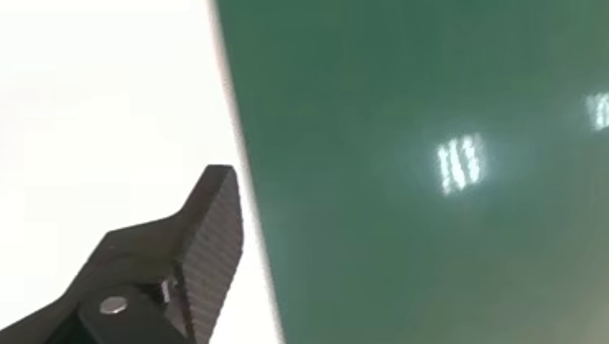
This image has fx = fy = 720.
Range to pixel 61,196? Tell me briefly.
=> Along the camera's viewing axis, pixel 61,196 is 10.8 inches out.
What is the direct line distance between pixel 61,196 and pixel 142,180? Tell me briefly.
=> Going straight from pixel 61,196 to pixel 142,180 covers 1.2 inches.
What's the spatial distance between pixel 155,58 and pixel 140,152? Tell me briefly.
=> The estimated distance from pixel 140,152 to pixel 155,58 is 1.5 inches.
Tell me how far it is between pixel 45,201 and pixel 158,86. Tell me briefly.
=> In the real scene, pixel 45,201 and pixel 158,86 are separated by 2.4 inches, point to point.
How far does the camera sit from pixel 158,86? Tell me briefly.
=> Seen from the camera, pixel 158,86 lies at a depth of 11.7 inches.
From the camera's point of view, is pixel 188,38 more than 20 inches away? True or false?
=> False
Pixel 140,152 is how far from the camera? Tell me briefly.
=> The estimated depth of pixel 140,152 from the camera is 11.5 inches.
